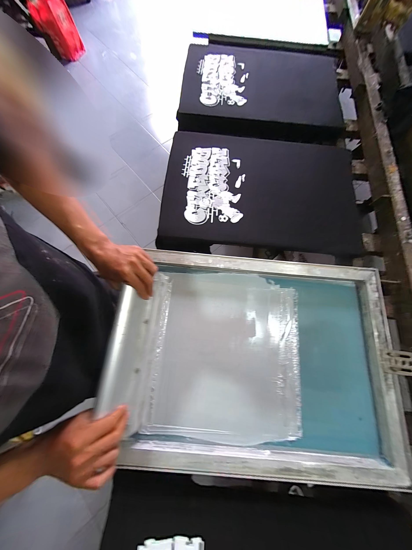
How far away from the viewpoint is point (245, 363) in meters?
0.420

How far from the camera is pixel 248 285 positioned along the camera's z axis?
0.474 meters

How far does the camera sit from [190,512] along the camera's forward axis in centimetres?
35.2

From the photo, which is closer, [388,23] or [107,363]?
[107,363]

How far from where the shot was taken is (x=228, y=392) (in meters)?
0.401

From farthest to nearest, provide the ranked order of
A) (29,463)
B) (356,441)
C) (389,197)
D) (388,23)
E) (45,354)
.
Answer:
(388,23) > (389,197) > (356,441) > (29,463) > (45,354)

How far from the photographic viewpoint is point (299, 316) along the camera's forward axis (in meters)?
0.456

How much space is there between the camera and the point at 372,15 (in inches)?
28.41

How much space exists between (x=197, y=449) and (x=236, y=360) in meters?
0.192

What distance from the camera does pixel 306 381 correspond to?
0.419 m

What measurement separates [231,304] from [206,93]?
31.82 inches

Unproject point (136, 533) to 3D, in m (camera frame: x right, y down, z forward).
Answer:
(-0.137, 0.512, 0.346)

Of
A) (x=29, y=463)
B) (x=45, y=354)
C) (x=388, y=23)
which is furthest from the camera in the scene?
(x=388, y=23)

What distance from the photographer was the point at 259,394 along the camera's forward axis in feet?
1.326

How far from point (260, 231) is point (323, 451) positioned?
544mm

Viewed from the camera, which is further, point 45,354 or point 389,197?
point 389,197

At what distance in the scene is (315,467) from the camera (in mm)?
360

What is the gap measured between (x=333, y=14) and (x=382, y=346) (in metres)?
1.805

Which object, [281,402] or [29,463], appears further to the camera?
[281,402]

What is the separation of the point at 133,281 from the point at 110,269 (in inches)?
1.92

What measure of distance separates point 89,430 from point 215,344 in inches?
10.49

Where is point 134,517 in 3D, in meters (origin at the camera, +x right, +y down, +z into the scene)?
(-0.142, 0.483, 0.349)

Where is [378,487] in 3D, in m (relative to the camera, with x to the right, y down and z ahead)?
(0.352, 0.432, 0.356)
